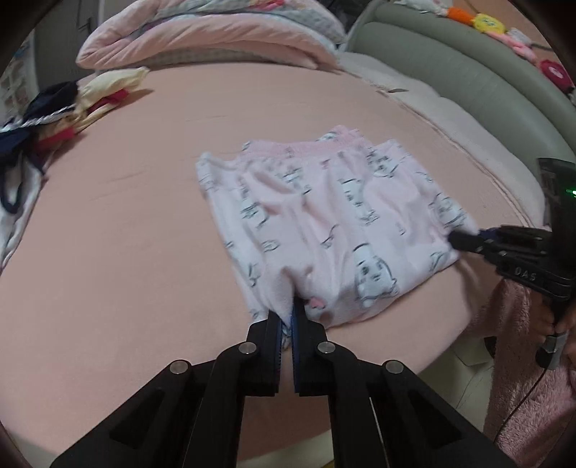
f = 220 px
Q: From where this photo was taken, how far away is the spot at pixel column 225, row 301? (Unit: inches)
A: 5.8
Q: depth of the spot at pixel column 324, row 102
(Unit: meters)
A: 0.407
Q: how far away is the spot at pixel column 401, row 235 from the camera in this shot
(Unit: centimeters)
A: 17.5
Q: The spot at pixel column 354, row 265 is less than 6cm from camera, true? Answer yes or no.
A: no
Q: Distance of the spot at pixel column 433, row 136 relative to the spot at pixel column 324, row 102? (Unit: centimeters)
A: 33.5
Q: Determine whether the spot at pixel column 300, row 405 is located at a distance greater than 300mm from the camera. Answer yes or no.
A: no
